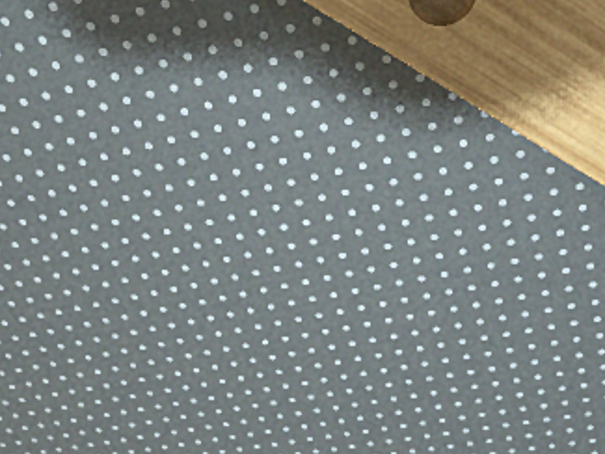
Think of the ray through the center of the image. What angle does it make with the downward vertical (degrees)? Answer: 34°
